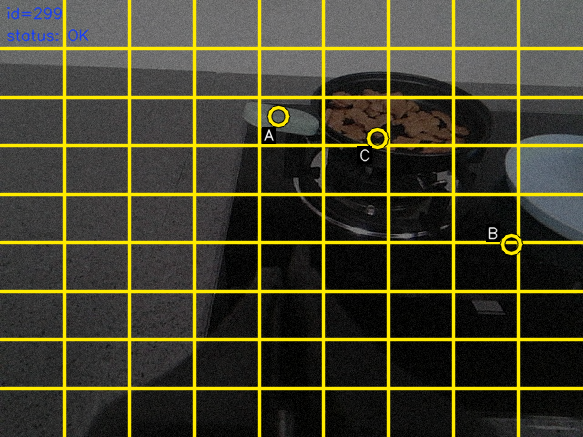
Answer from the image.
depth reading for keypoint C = 408 millimetres
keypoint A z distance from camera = 329 millimetres
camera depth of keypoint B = 397 millimetres
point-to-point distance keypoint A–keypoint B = 237 millimetres
